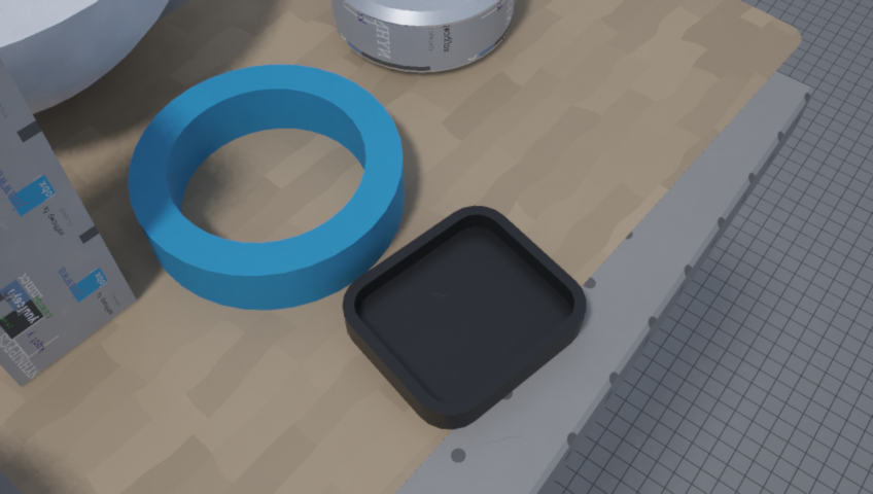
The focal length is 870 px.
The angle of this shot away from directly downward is 34 degrees.
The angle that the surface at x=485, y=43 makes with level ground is 90 degrees.
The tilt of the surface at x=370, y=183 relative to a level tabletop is 0 degrees.
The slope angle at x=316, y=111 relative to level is 90 degrees.
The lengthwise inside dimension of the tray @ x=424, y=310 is 0.065 m.
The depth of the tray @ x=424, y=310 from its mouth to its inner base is 0.008 m.
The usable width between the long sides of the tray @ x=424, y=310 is 0.057 m.
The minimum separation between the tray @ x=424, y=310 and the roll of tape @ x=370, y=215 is 0.006 m.
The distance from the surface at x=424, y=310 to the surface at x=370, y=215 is 0.040 m.
